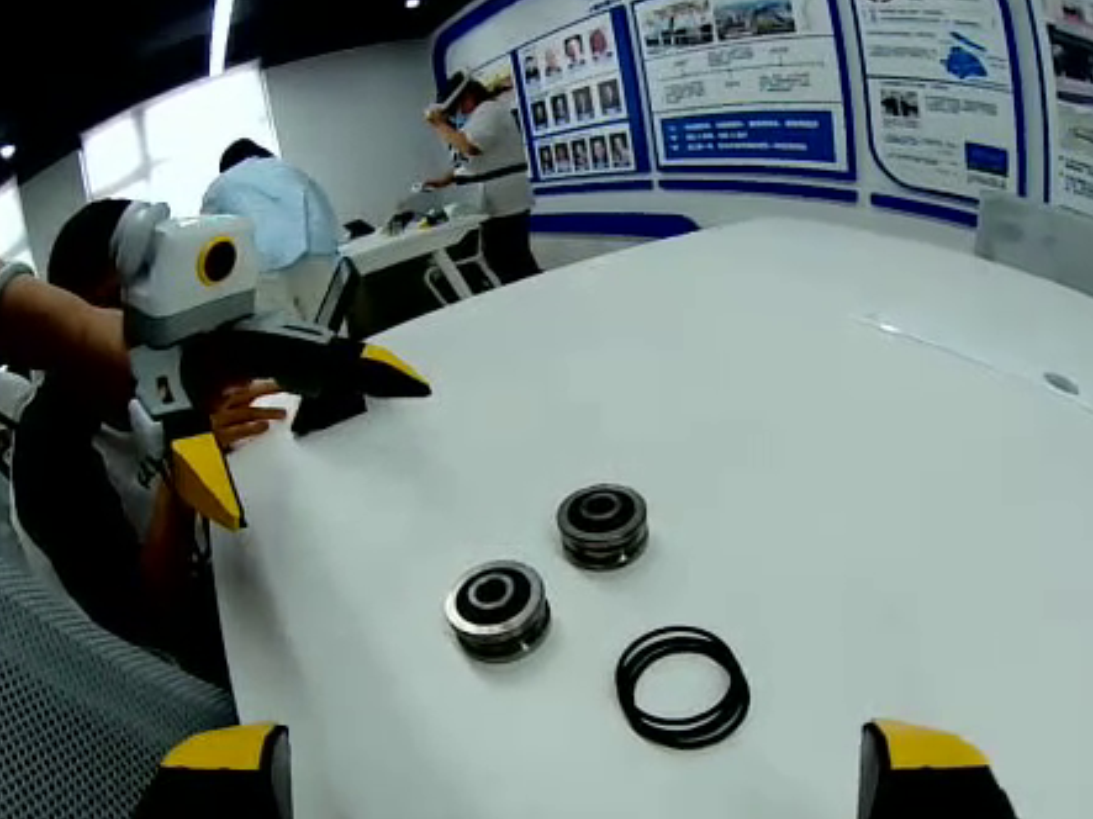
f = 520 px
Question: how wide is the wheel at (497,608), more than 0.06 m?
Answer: No.

